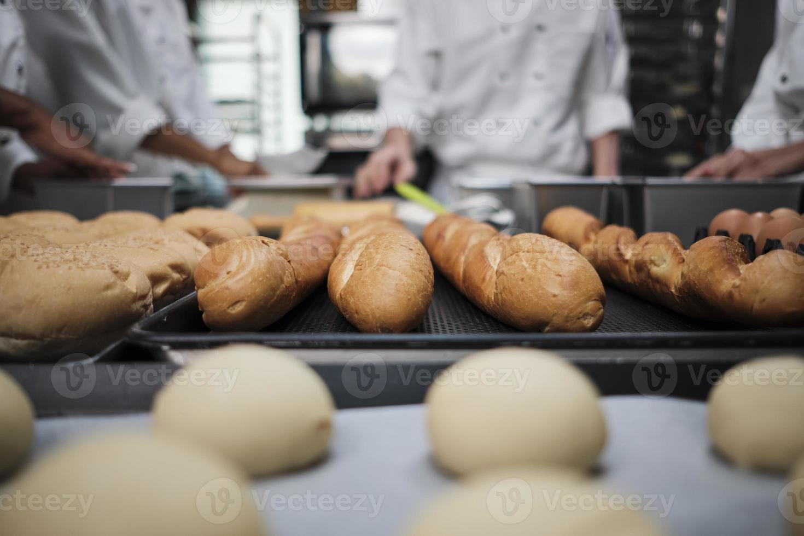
In the real world, how long is the raw dough ball seen at (250,409)?
Answer:
Looks like 0.097 metres.
Compared to 0.1 metres, is the baguette seen at (517,275) wider? Return a boolean.
Answer:
False
How far away does the raw dough ball seen at (250,409) sit from the point where this was shot?
Answer:
Around 0.369 metres.
